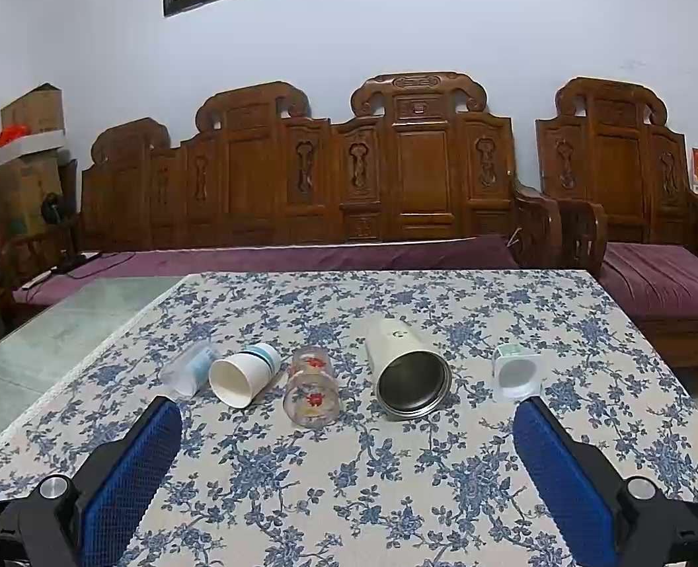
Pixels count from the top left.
**What's the z-distance of the spot at (591,117) from the camera? Give it in m.**
1.29 m.

**Are the camera and the spot at (424,124) separated by more than 2.6 m?**
nope

**Distance of the spot at (92,125) from the lens? Give it in m.**
Roughly 1.78 m.

**What's the camera depth reading for the spot at (488,32)? Give it in m.**
About 1.31 m.

